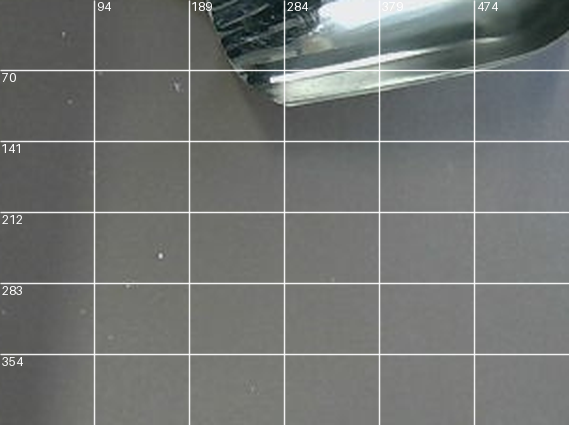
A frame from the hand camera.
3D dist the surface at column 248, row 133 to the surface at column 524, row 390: 5.9 inches
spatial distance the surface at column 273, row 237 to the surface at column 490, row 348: 3.8 inches
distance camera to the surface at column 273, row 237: 13.2 inches
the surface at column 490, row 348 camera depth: 13.4 inches
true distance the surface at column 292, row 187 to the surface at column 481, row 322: 3.6 inches
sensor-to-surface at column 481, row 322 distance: 13.4 inches
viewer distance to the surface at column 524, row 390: 13.5 inches
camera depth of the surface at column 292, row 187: 13.1 inches
